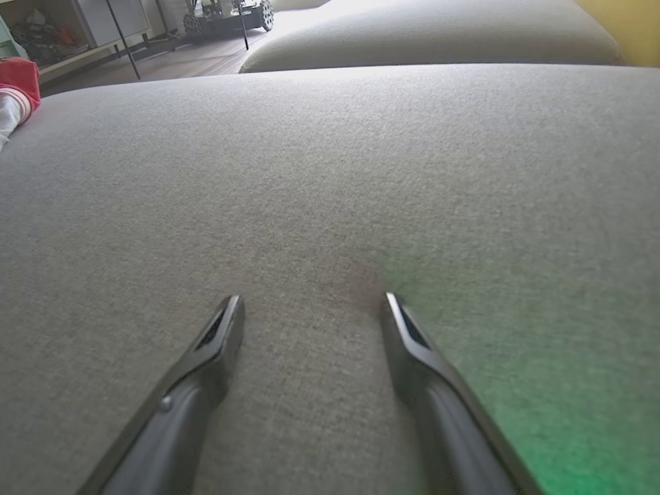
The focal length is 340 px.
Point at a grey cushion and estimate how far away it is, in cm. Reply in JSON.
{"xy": [365, 31], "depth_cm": 48.8}
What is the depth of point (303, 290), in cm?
10.8
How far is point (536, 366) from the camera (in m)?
0.08
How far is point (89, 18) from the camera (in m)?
2.02
